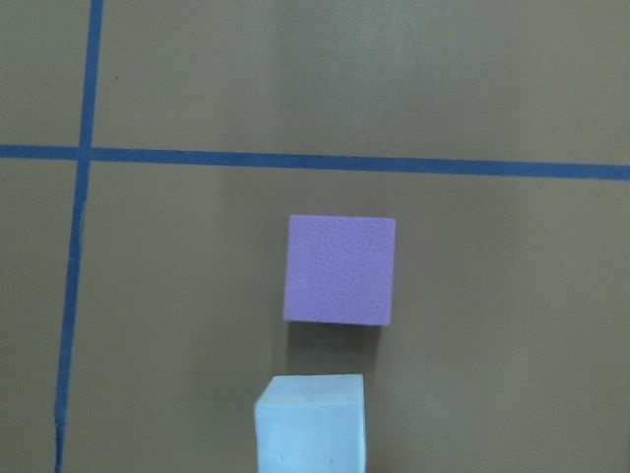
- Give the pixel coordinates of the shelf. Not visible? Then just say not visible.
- not visible
- How far do you reckon the spot at pixel [379, 230] is from the spot at pixel [289, 454] in millimeters?
- 136 millimeters
- Estimate the true distance between the spot at pixel [29, 289] and the spot at pixel [437, 434]. I need it in millimeters.
- 312 millimeters
- Where in the image can you see a blue block? Not visible? Then just say not visible.
- [311, 422]
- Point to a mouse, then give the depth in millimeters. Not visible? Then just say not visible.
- not visible
- Less than 600 millimeters from the camera: is that where the purple block is? Write 1 for yes and 0 for no. Not visible? Then just say not visible.
- 1
